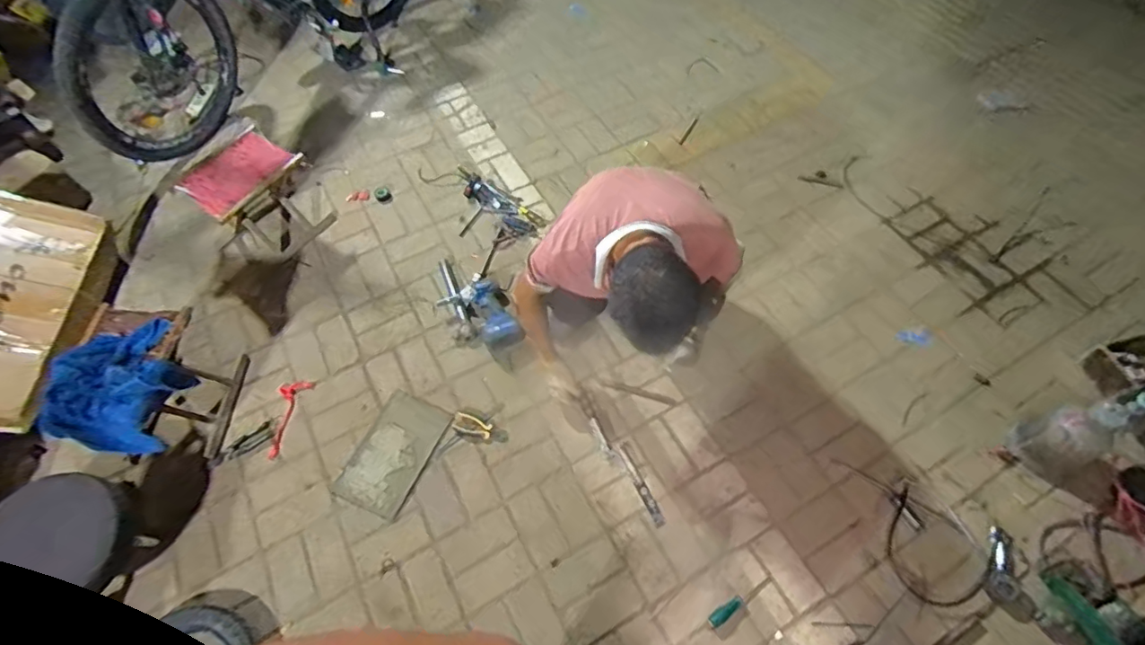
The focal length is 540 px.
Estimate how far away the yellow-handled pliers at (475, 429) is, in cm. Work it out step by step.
Edge pixels: (452, 420), (507, 437)
Physical size across the line of sight ≈ 16.3 cm
Size in the image = √((507 - 452)² + (437 - 420)²) = 58 px
Distance = focal length · physical size / size in the image = 540 · 16.3 / 58 = 151.8 cm
